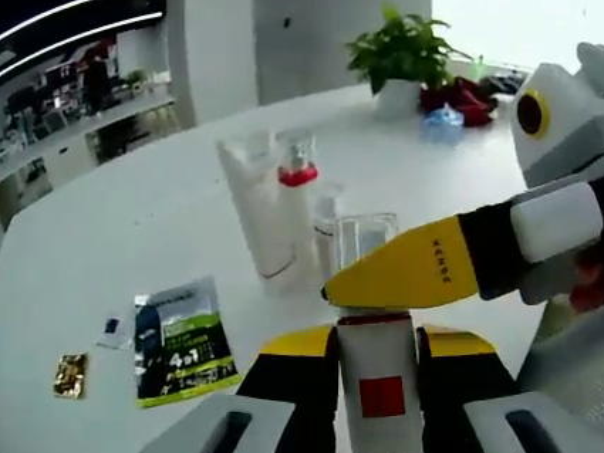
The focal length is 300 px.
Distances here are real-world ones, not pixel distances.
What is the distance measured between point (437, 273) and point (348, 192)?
44.5cm

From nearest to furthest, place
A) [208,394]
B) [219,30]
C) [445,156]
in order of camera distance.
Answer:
[208,394] < [445,156] < [219,30]

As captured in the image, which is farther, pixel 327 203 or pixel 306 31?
pixel 306 31

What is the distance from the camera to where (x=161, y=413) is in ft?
0.744

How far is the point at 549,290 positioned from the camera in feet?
0.310

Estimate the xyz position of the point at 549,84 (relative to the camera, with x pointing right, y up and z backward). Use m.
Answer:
(0.119, 0.070, -0.099)

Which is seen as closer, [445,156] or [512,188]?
[512,188]

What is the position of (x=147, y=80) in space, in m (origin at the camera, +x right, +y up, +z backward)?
(-2.665, 2.217, -4.009)

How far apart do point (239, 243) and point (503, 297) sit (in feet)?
1.170

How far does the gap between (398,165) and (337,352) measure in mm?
549

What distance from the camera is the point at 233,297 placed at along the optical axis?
0.349 m

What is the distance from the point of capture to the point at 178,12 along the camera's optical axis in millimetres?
2015

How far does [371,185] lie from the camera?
53.1 centimetres

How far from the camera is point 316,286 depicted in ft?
1.147

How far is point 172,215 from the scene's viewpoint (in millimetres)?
530

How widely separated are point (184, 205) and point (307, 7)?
112.48 inches

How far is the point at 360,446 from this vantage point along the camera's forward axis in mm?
93

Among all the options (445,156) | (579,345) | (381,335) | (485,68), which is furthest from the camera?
(485,68)

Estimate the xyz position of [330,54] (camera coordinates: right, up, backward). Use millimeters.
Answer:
(208, 1647, -2559)

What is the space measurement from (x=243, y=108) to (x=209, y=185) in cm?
247.2

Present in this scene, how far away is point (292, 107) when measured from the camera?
1.143 meters

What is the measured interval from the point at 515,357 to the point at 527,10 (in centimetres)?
224.5
